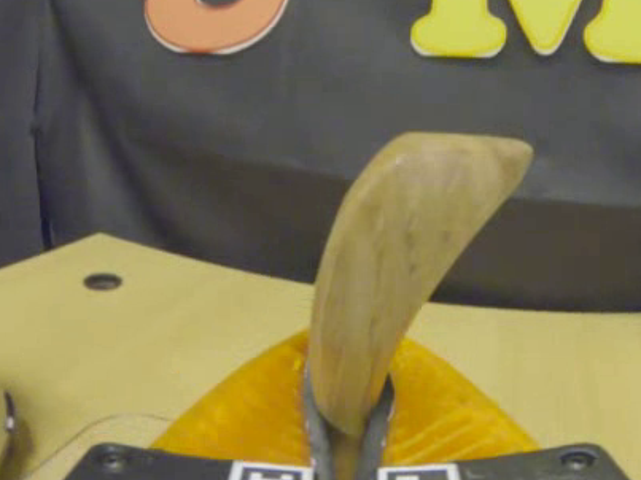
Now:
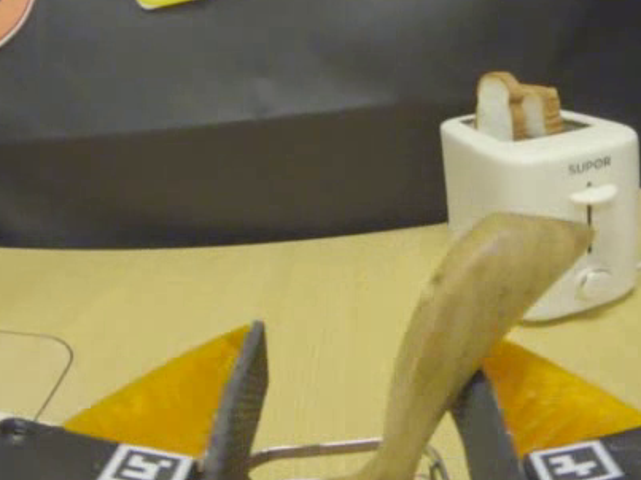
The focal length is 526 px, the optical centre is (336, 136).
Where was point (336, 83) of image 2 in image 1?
[614, 176]
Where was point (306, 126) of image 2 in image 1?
[572, 212]
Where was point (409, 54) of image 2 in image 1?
out of view
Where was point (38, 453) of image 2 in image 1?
on the gripper
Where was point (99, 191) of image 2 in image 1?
[321, 228]
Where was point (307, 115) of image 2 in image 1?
[577, 201]
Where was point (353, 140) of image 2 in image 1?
[612, 234]
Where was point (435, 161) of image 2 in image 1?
out of view
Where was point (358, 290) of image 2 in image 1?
[593, 388]
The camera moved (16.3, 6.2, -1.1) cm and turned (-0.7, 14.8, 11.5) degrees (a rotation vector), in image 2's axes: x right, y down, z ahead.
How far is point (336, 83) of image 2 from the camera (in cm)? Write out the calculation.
Same point in image 1: (614, 176)
Lens distortion: too large to triangulate
Estimated depth ≈ 58.3 cm
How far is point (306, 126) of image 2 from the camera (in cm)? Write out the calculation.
Same point in image 1: (572, 212)
Lens distortion: too large to triangulate
Estimated depth ≈ 60.0 cm
